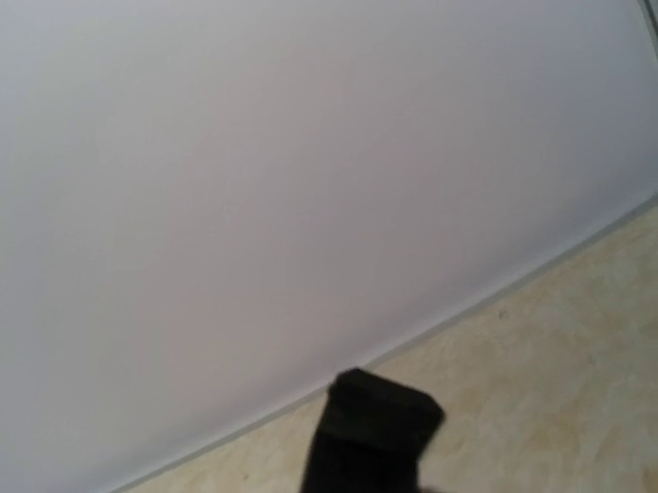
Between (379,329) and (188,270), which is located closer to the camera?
(188,270)

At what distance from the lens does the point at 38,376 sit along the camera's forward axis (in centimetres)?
51.8

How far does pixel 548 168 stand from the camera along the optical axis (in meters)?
0.456

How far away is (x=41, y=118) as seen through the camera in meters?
0.414

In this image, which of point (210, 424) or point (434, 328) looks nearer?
point (434, 328)

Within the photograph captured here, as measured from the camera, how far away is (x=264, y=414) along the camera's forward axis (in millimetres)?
534

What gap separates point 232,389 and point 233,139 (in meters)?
0.260

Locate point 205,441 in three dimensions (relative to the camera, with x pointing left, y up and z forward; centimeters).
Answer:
(13.1, -21.4, 55.1)

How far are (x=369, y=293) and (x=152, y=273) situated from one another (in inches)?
8.07

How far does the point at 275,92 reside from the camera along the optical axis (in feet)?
1.375

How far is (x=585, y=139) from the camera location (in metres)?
0.447

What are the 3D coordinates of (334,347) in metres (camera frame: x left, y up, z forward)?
(-0.011, -0.100, 0.517)

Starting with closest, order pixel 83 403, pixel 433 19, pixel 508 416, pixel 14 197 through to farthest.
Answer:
pixel 508 416, pixel 433 19, pixel 14 197, pixel 83 403

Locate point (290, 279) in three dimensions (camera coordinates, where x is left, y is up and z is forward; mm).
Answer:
(31, -31, 485)

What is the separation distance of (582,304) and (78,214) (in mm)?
448

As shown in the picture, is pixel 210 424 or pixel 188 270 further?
pixel 210 424

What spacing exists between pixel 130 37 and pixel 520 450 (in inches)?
16.97

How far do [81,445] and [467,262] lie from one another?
18.79 inches

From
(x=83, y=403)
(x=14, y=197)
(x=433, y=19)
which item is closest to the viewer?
(x=433, y=19)

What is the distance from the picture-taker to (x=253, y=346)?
1.682 ft

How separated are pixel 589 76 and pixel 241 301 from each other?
0.381 metres

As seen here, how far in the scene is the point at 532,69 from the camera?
420 millimetres

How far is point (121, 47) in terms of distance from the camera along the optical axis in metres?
0.397
